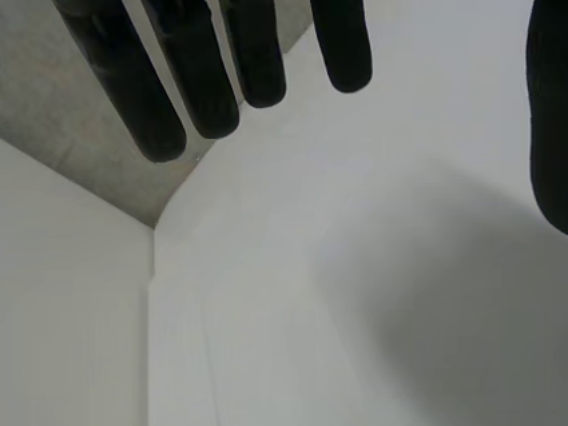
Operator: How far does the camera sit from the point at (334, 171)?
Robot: roughly 379 mm
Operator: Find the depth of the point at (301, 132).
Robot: roughly 472 mm
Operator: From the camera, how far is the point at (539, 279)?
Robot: roughly 196 mm
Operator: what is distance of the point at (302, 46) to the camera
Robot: roughly 634 mm
